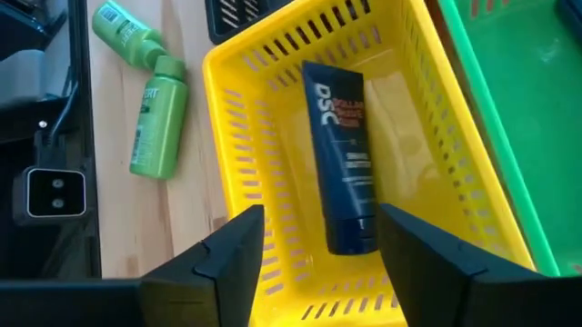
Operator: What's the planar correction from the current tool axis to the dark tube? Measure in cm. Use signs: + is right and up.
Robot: (+1.4, +0.0)
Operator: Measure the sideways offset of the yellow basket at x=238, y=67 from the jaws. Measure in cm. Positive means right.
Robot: -4.5
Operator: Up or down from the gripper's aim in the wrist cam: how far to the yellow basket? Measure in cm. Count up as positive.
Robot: +4.8
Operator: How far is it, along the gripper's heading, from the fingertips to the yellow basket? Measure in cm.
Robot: 8.4
